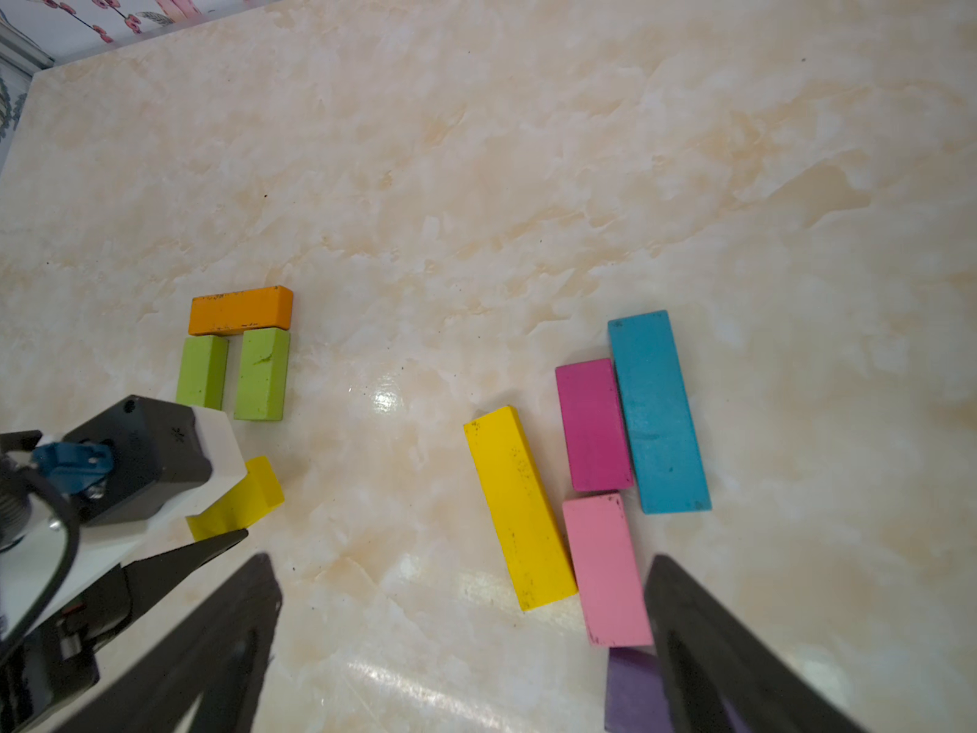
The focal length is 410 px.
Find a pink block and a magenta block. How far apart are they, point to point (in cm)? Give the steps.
Pink block: at (607, 567), depth ≈ 19.5 cm
Magenta block: at (591, 426), depth ≈ 21.1 cm
Difference in the image plane ≈ 6.0 cm
Depth difference = 21.1 - 19.5 = 1.6 cm
Total distance = √(difference in the image plane² + depth difference²) = √(6.0² + 1.6²) = 6.2 cm
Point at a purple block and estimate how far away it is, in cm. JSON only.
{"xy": [632, 692], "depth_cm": 18.2}
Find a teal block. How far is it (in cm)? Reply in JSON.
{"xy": [657, 412], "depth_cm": 20.2}
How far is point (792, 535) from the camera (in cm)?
18.8
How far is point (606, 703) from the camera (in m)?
0.187
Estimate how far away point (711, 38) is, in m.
0.250
